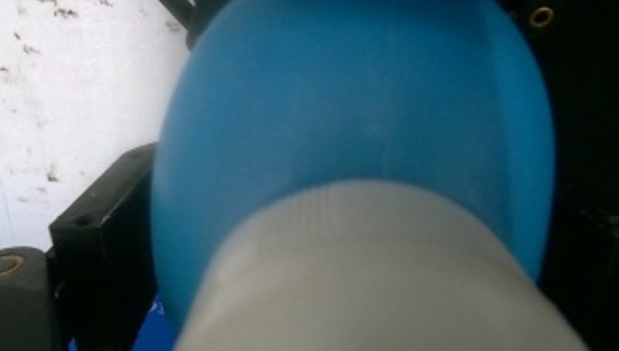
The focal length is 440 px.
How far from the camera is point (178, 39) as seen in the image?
260 millimetres

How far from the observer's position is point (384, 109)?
7.6cm

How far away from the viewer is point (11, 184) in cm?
30.7

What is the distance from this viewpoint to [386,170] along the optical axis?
76mm

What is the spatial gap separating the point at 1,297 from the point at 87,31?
23.4 cm

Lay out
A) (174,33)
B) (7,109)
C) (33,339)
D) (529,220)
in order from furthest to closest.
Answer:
(7,109)
(174,33)
(529,220)
(33,339)

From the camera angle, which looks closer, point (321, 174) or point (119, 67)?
point (321, 174)

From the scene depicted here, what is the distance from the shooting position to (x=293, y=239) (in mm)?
64

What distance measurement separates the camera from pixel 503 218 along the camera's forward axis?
0.08m

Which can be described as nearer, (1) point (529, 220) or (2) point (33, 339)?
(2) point (33, 339)

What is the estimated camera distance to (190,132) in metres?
0.09

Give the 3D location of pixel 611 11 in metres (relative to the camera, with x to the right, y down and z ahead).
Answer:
(0.243, -0.133, 0.356)

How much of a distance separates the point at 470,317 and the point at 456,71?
0.04m

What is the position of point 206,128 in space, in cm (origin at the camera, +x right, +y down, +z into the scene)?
(-2.0, -0.9, 8.3)

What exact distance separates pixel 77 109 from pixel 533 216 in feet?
0.93

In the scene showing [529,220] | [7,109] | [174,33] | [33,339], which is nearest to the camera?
[33,339]

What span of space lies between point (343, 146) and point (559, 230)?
59 mm

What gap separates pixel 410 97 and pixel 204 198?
4.2 cm

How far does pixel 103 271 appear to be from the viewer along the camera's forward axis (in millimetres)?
87

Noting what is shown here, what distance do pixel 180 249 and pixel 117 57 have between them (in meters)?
0.22

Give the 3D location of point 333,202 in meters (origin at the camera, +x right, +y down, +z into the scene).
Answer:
(0.004, 0.004, 0.070)

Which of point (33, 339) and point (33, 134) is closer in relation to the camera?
point (33, 339)

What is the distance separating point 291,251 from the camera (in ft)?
0.20
